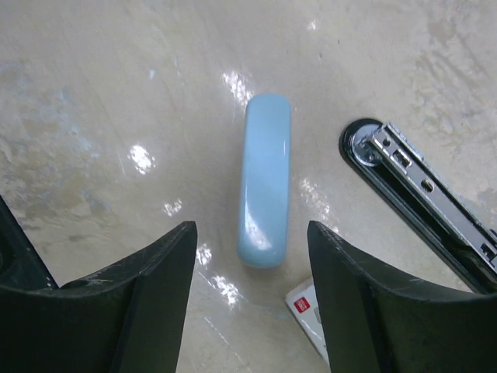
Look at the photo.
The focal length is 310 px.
Lining my fingers up with the light blue rounded small stapler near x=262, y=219 takes a sideways move of 0.6 cm to the right.
